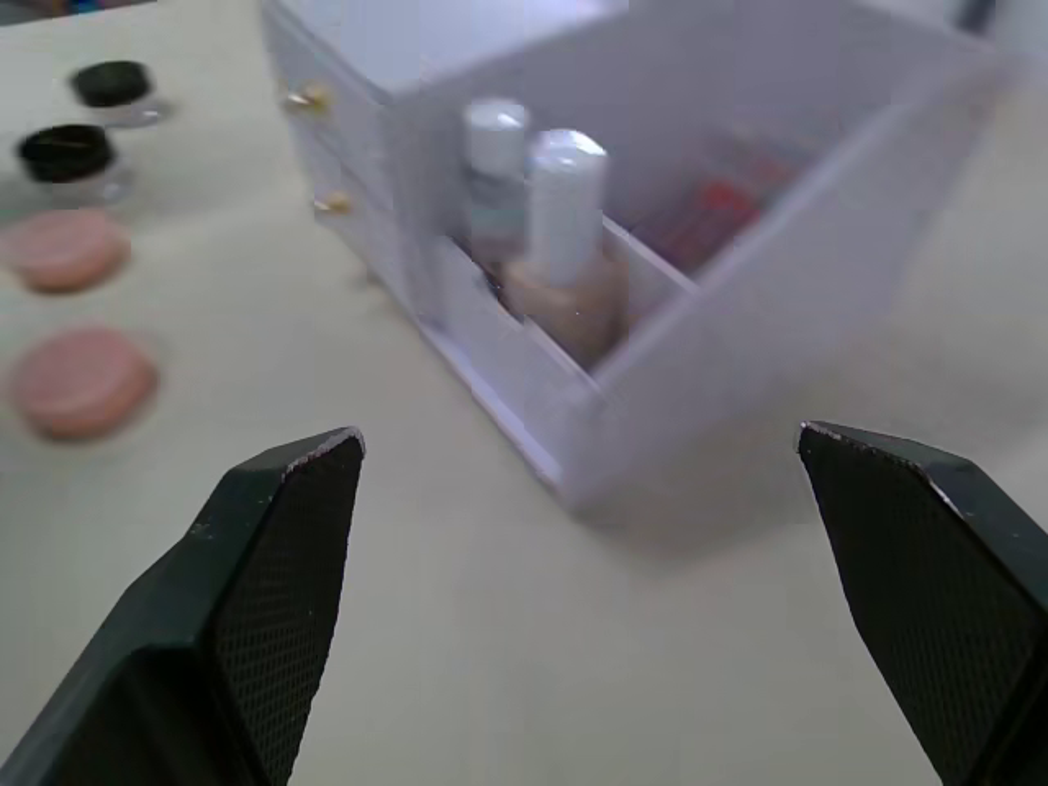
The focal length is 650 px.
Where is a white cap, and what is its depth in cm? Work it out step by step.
Position in the image: (569, 162)
Opposite edges: (559, 286), (572, 131)
Apparent size = sqrt((572 - 559)**2 + (286 - 131)**2) = 156 px
Physical size ~ 5.1 cm
Distance = focal length * physical size / apparent size = 650 * 5.1 / 156 = 21.2 cm
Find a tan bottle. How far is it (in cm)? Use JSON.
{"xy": [562, 285], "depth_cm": 22.9}
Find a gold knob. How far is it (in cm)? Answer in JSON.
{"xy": [311, 99], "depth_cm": 28.7}
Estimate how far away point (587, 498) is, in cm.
26.3
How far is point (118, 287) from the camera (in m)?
0.351
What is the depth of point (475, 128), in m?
0.232
